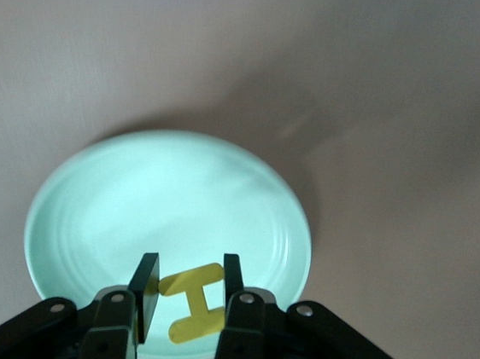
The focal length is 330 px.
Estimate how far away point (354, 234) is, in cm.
26.1
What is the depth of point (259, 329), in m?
0.095
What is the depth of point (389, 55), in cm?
20.8
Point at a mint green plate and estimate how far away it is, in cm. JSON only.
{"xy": [184, 196], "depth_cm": 23.9}
